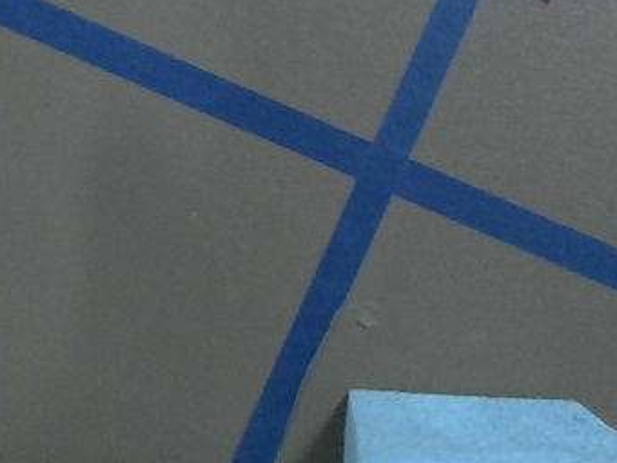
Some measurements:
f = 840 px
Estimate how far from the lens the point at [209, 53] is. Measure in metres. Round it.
around 0.21m
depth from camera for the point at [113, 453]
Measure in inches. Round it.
around 9in
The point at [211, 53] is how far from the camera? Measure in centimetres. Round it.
around 21cm
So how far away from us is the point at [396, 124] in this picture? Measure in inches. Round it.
around 8in
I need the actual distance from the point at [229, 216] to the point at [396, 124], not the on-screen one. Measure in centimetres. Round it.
around 5cm
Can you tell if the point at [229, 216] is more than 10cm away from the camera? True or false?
true
